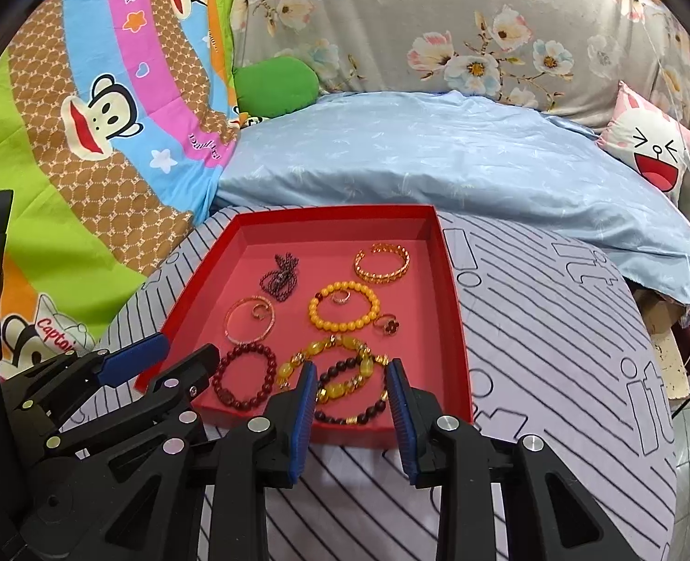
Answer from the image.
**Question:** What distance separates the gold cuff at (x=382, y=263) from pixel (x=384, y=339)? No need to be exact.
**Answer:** 0.10m

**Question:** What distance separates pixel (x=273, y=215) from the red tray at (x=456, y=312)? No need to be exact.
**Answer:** 0.24m

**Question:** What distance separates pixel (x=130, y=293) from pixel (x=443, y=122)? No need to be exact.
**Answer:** 0.79m

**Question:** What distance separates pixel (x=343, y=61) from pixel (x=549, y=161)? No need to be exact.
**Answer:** 0.87m

